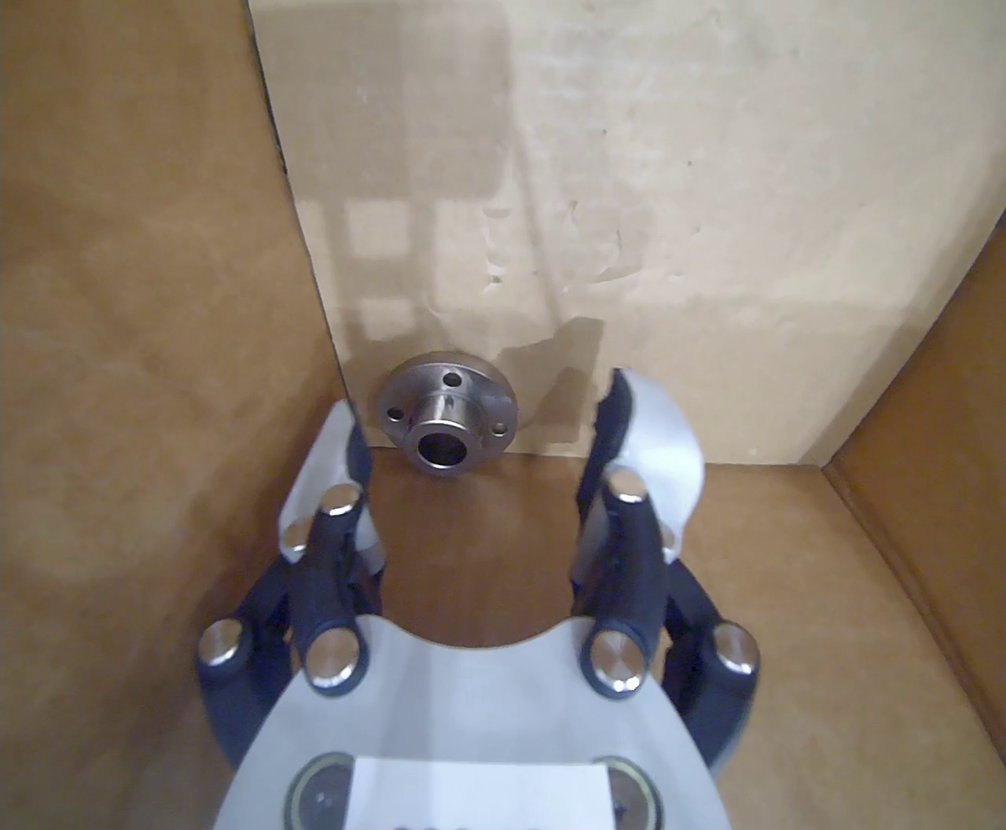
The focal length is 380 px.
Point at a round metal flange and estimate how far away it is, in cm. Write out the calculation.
Pixel: (447, 422)
Edge pixels: (421, 356), (474, 466)
Span in pixels = sqrt((474 - 421)^2 + (466 - 356)^2) = 122 px
Actual span ≈ 5.0 cm
Distance from the camera = focal length * actual span / span in pixels = 380 * 5.0 / 122 = 15.6 cm
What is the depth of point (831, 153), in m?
0.10
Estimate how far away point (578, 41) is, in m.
0.09
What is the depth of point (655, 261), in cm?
12.0
